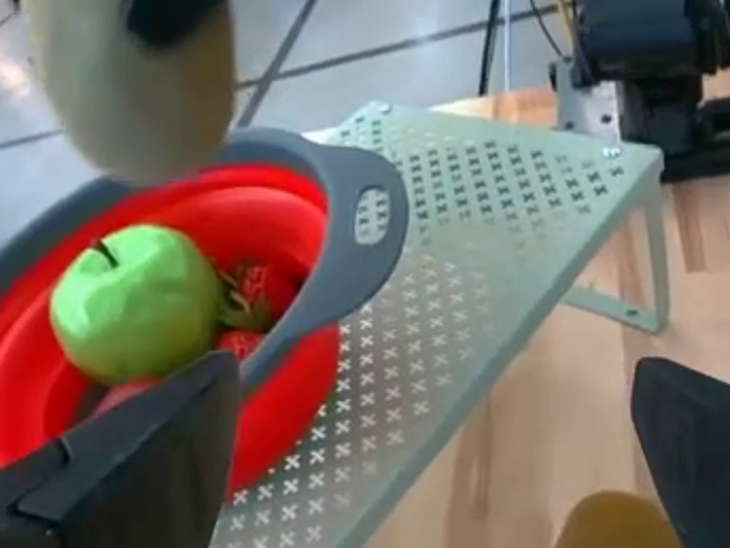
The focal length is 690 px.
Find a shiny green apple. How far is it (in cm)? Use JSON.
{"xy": [134, 302], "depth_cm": 28.7}
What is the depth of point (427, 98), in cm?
239.9
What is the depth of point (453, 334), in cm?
30.0
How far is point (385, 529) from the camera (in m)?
0.40
